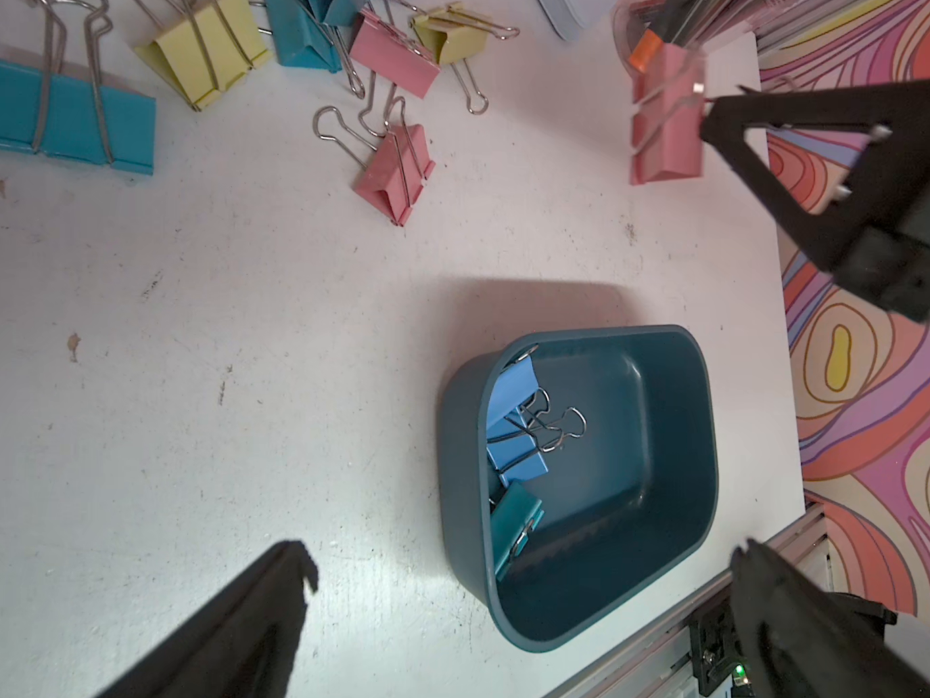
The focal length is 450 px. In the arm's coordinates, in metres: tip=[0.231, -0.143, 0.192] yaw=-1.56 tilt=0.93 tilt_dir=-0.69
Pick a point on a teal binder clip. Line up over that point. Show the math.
Teal binder clip: at (65, 118)
Where the gripper would land: (284, 473)
Error right in the image ≈ -0.098 m
Error up in the image ≈ 0.137 m
Image right, in the arm's axes = (cos(yaw), sin(yaw)) = (cos(-1.56), sin(-1.56)) = (0.011, -1.000)
Image up, in the arm's axes = (-sin(yaw), cos(yaw)) = (1.000, 0.011)
Move = error right × image right + error up × image up = -0.098 × (0.011, -1.000) + 0.137 × (1.000, 0.011) = (0.136, 0.100) m
New position = tip + move = (0.231, -0.143) + (0.136, 0.100) = (0.367, -0.043) m
Length of the move = √(0.136² + 0.100²) = 0.169 m
Lined up to begin with (within 0.02 m)? 0.169 ≥ 0.02, so no
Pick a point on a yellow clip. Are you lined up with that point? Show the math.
Yellow clip: at (173, 55)
Where the gripper would land: (284, 473)
Error right in the image ≈ -0.067 m
Error up in the image ≈ 0.177 m
Image right, in the arm's axes = (cos(yaw), sin(yaw)) = (cos(-1.56), sin(-1.56)) = (0.011, -1.000)
Image up, in the arm's axes = (-sin(yaw), cos(yaw)) = (1.000, 0.011)
Move = error right × image right + error up × image up = -0.067 × (0.011, -1.000) + 0.177 × (1.000, 0.011) = (0.176, 0.069) m
New position = tip + move = (0.231, -0.143) + (0.176, 0.069) = (0.407, -0.074) m
Length of the move = √(0.176² + 0.069²) = 0.189 m
Lined up (within 0.02 m)? 0.189 ≥ 0.02, so no
